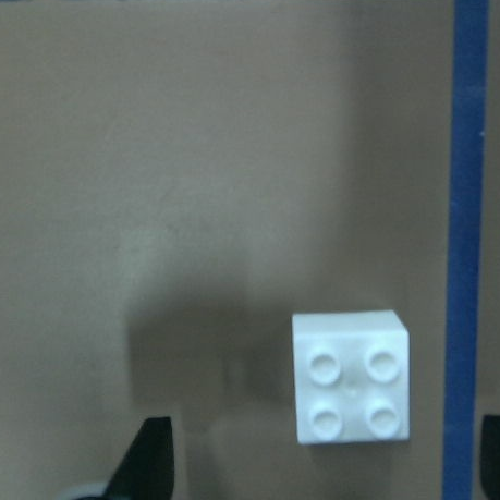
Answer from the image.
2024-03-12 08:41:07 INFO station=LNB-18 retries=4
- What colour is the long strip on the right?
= Dark blue
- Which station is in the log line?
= LNB-18
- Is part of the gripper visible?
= Yes, at the bottom edge.
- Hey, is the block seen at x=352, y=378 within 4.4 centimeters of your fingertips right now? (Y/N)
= Y
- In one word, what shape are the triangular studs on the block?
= Round
